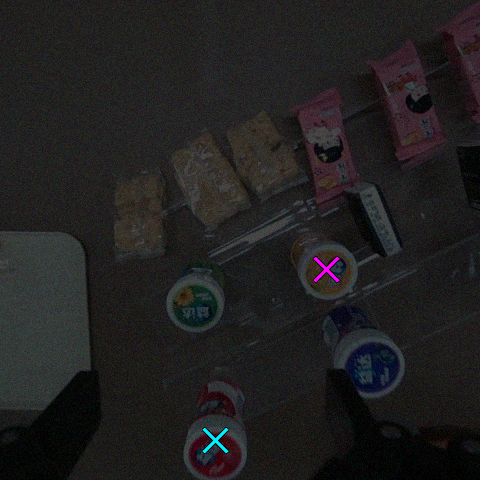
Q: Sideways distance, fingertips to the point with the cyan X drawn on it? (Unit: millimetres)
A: Left 12 mm.
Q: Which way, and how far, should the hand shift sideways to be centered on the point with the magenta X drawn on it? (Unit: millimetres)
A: Right 89 mm.
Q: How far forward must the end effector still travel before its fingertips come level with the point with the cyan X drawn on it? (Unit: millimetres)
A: About 153 mm.
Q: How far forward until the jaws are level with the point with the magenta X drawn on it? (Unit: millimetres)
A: About 207 mm.
